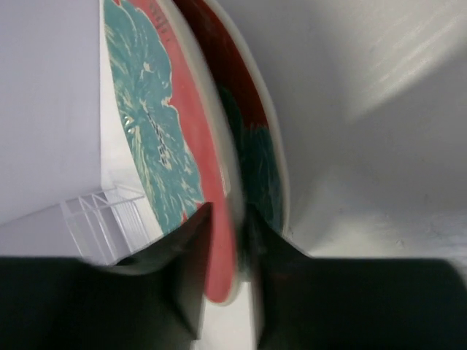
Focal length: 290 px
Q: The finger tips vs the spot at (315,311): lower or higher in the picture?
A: higher
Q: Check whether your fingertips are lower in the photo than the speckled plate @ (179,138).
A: yes
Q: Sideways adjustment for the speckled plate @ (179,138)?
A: 1.3 in to the left
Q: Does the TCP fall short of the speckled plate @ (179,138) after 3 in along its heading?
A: no
